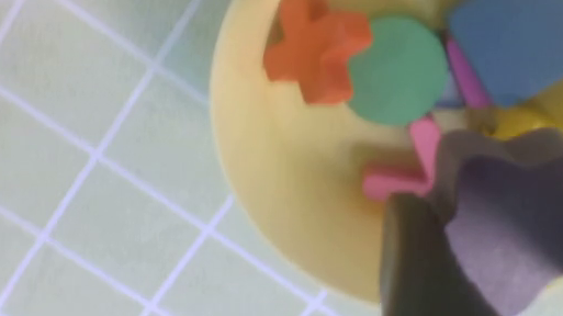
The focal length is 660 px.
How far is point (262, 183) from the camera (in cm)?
20.7
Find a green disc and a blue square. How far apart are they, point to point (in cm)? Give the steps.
Green disc: pixel (398, 68), depth ≈ 21.0 cm
Blue square: pixel (524, 30), depth ≈ 19.3 cm
Offset in the image plane ≈ 3.4 cm
Depth offset = 21.0 - 19.3 = 1.7 cm
Total distance = √(offset in the image plane² + depth offset²) = √(3.4² + 1.7²) = 3.8 cm
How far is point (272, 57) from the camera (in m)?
0.215
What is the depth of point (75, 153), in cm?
24.8
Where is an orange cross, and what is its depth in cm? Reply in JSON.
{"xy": [314, 49], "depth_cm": 20.4}
